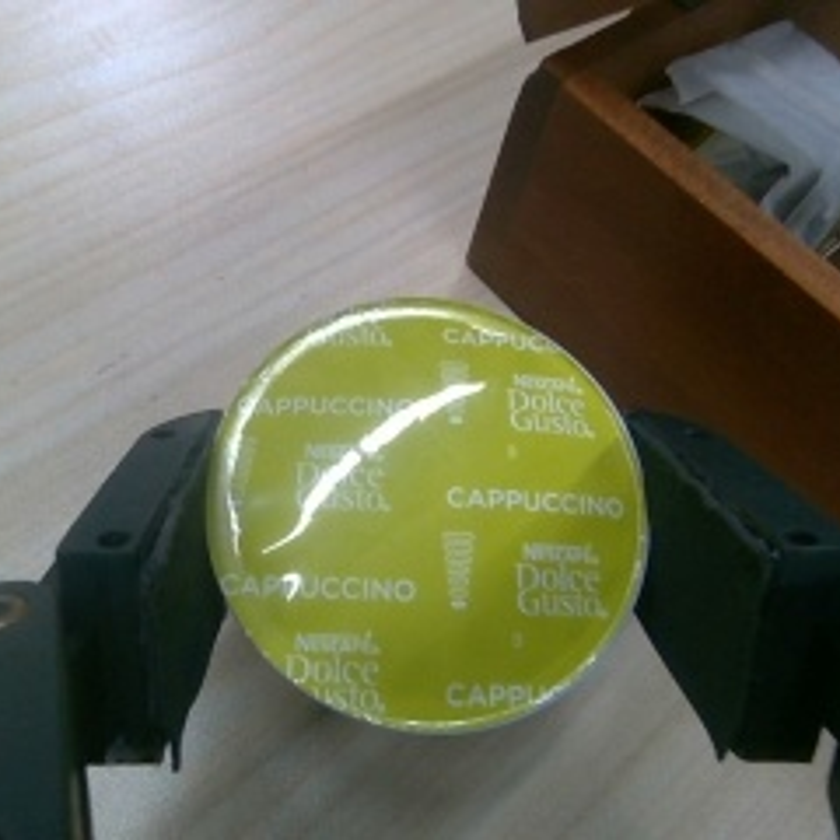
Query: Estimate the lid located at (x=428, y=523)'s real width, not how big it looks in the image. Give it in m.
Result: roughly 0.046m
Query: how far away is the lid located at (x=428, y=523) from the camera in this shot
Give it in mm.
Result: Maybe 78mm.
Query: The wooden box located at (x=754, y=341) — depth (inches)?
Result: I'd say 4.4in.
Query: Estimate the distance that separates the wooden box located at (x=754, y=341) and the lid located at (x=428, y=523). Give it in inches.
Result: About 2.6in, straight-line.
